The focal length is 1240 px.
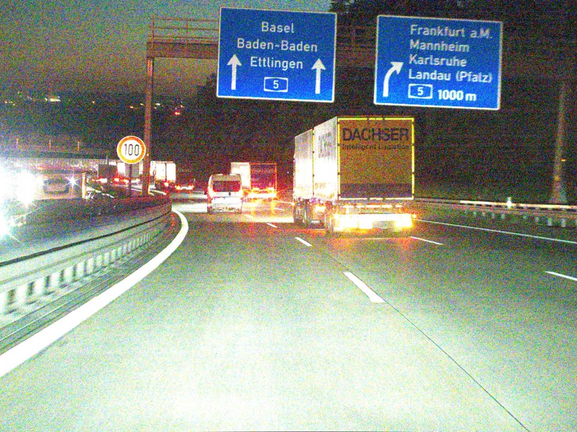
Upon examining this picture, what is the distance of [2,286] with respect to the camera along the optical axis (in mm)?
13602

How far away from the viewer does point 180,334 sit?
13265mm

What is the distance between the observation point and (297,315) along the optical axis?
15.3 m

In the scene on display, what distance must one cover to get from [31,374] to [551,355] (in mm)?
4727

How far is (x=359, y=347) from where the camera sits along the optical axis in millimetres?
12134

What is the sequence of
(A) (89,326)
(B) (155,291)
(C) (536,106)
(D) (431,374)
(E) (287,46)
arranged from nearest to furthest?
(D) (431,374), (A) (89,326), (B) (155,291), (E) (287,46), (C) (536,106)

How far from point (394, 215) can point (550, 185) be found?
28413 millimetres

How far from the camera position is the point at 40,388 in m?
9.78

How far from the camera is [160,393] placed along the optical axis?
9497 millimetres

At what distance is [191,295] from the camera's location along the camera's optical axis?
18.2m

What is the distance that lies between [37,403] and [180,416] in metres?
1.21

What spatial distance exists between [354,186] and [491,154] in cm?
4211

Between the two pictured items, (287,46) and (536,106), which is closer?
(287,46)

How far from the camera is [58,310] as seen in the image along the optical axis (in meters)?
16.1

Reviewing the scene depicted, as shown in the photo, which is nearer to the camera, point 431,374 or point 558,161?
point 431,374

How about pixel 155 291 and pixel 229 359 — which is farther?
pixel 155 291

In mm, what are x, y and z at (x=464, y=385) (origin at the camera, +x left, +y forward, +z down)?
(-1391, 9765, 1335)

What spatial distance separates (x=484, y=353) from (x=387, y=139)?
27.7 meters

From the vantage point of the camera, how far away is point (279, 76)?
54870 millimetres

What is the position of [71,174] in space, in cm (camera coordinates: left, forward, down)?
(1045, 5974, -201)

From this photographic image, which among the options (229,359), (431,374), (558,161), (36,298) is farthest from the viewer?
(558,161)

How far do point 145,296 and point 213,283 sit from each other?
8.46 feet

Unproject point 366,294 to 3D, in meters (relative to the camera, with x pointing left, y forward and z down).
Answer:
(-1.15, 18.20, 1.15)
